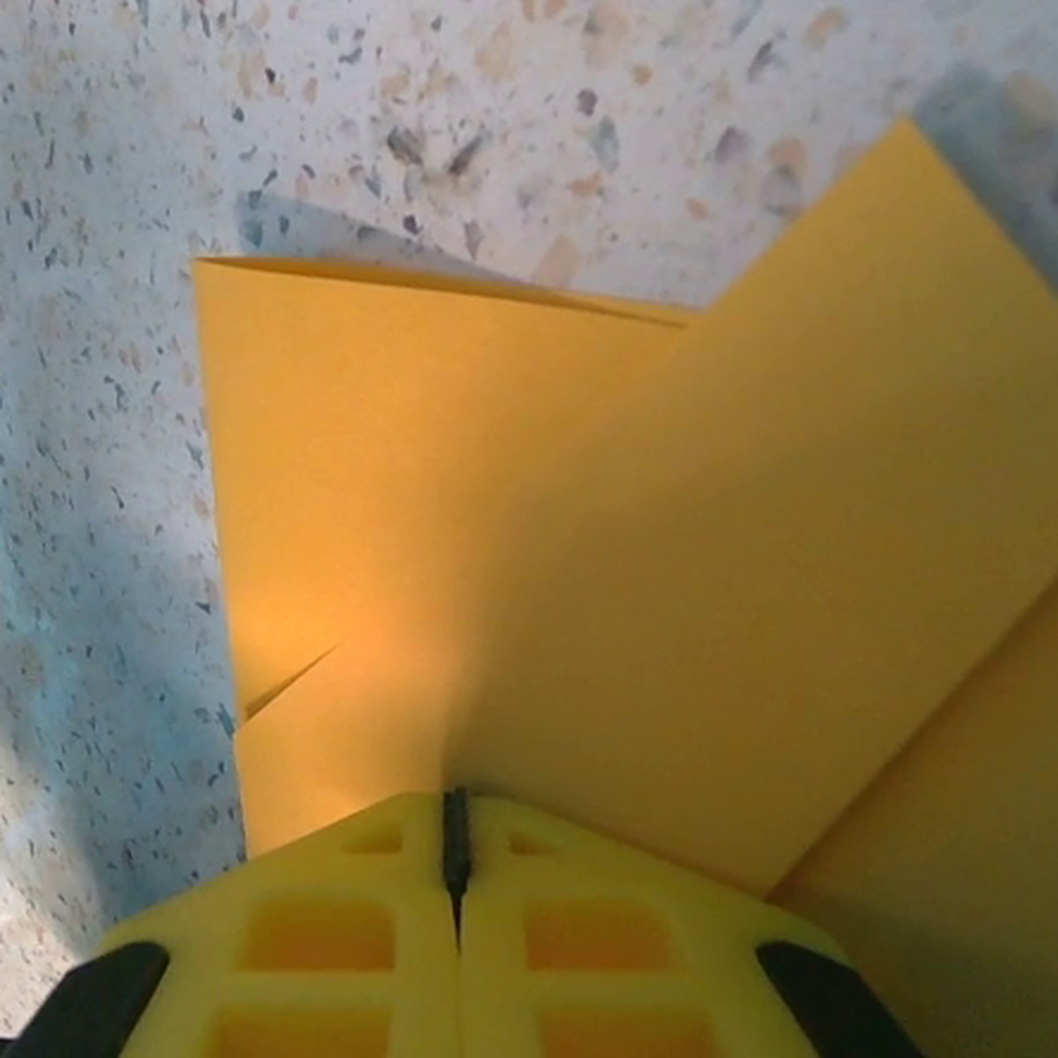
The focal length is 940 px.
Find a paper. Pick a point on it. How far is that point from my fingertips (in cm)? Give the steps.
Where the fingertips would meet: pixel (460, 842), depth ~ 9.3 cm
Paper: pixel (747, 575), depth ~ 6.5 cm
Ahead = object depth - fingertip depth = 6.5 - 9.3 = -2.8 cm
Right of the fingertips ~ 2.0 cm
Down from the fingertips ~ -2.9 cm
Straight-line distance = sqrt(ahead**2 + right**2 + down**2) = sqrt((-2.8)**2 + 2.0**2 + (-2.9)**2) = 4.5 cm
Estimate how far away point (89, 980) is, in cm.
5.8
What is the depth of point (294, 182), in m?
0.09
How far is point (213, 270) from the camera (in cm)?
9.5
